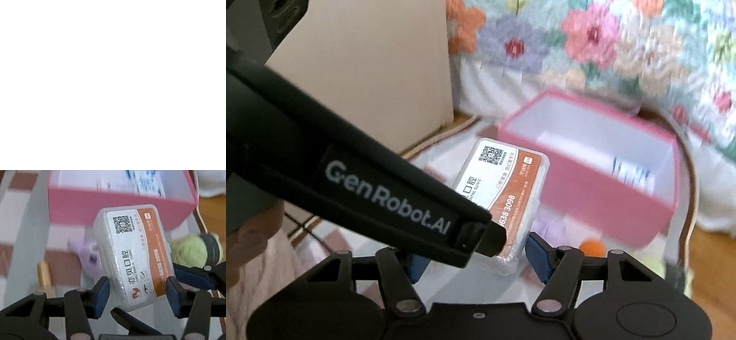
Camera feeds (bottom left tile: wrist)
Q1. Can u tell how long the orange-and-white label @ (134, 257) is
A1. 3in

